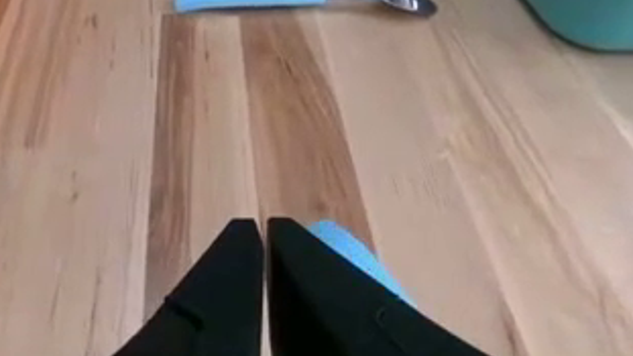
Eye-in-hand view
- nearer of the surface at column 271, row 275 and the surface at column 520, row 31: surface at column 271, row 275
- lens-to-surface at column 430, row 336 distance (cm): 7.0
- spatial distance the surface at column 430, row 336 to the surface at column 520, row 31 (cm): 36.1
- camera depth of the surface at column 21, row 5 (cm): 35.1
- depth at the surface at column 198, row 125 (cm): 30.2
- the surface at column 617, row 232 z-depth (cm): 29.4
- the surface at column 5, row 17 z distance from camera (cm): 34.1
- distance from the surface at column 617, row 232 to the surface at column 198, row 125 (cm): 18.1
